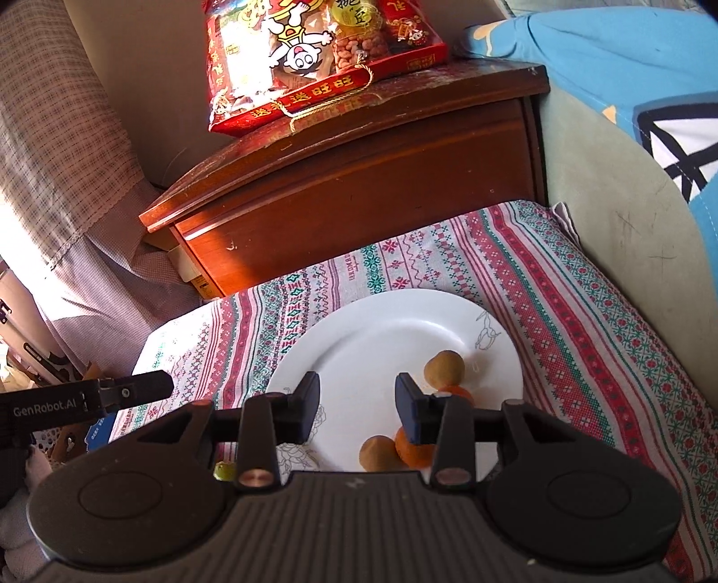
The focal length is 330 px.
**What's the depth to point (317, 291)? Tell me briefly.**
Approximately 37.7 cm.

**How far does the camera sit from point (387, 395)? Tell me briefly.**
Point (387, 395) sits about 24.6 cm away.

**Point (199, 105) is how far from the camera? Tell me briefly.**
62.7 cm from the camera.

